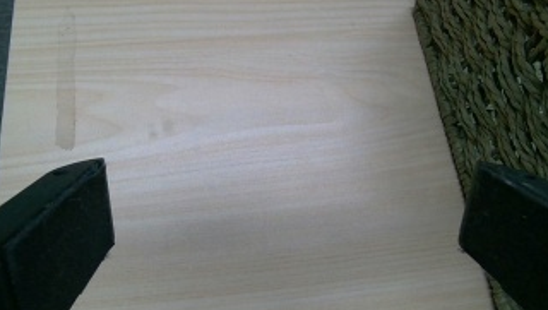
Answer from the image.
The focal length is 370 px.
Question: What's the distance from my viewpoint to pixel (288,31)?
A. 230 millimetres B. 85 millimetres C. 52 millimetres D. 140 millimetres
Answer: A

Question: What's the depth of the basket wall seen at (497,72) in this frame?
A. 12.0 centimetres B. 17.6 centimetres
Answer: B

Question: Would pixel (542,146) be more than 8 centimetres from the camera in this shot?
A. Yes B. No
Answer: A

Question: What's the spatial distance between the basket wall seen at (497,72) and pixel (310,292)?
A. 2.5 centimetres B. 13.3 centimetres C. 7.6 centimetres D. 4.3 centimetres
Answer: B

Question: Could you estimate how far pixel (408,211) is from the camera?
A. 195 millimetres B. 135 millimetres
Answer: A

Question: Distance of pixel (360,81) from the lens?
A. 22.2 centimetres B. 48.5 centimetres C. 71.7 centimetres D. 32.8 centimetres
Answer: A

